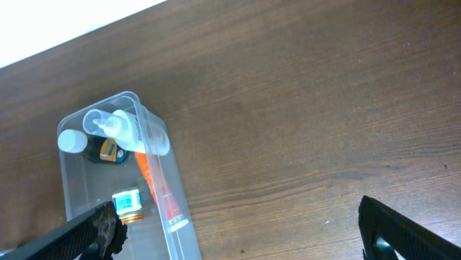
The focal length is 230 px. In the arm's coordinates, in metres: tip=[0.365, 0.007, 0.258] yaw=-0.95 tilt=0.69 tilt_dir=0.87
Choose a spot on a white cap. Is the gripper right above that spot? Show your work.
White cap: pixel (73, 139)
Going straight down, the gripper lands at: (265, 194)
Gap right in the picture ~ -0.243 m
Gap up in the picture ~ 0.069 m
Picture right, in the arm's axes = (cos(yaw), sin(yaw)) = (cos(-0.95), sin(-0.95)) = (0.582, -0.813)
Picture up, in the arm's axes = (-sin(yaw), cos(yaw)) = (0.813, 0.582)
Move = gap right * picture right + gap up * picture up = -0.243 * (0.582, -0.813) + 0.069 * (0.813, 0.582) = (-0.085, 0.238) m
Goal = tip + move = (0.365, 0.007) + (-0.085, 0.238) = (0.280, 0.245) m
Distance to move = sqrt((-0.085)**2 + 0.238**2) = 0.253 m
Lined up (within 0.02 m)? 0.253 >= 0.02, so no
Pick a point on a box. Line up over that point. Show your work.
Box: pixel (94, 180)
Going straight down, the gripper lands at: (265, 194)
Gap right in the picture ~ -0.280 m
Gap up in the picture ~ 0.019 m
Picture right, in the arm's axes = (cos(yaw), sin(yaw)) = (cos(-0.95), sin(-0.95)) = (0.582, -0.813)
Picture up, in the arm's axes = (-sin(yaw), cos(yaw)) = (0.813, 0.582)
Move = gap right * picture right + gap up * picture up = -0.280 * (0.582, -0.813) + 0.019 * (0.813, 0.582) = (-0.148, 0.239) m
Goal = tip + move = (0.365, 0.007) + (-0.148, 0.239) = (0.217, 0.246) m
Distance to move = sqrt((-0.148)**2 + 0.239**2) = 0.281 m
Lined up before the move (within 0.02 m)? 0.281 >= 0.02, so no
